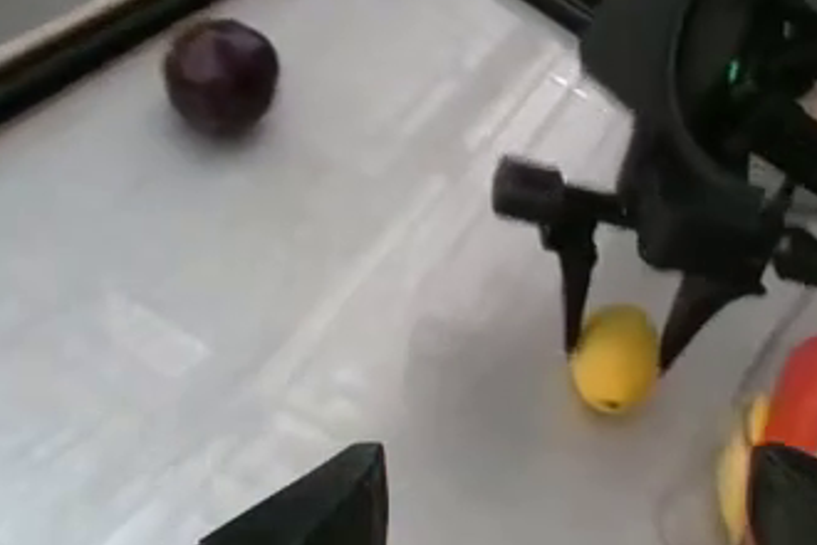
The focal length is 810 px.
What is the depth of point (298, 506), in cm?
8.5
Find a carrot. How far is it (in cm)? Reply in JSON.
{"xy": [815, 375], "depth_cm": 43.7}
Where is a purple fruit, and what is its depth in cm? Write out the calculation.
Pixel: (221, 63)
Endpoints: (221, 21), (221, 137)
Apparent size = 137 - 21 = 116 px
Real size ≈ 6.5 cm
Distance from the camera = focal length × real size / apparent size = 810 × 6.5 / 116 = 45.4 cm
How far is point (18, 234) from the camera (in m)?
0.41
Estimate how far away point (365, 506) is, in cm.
9.1
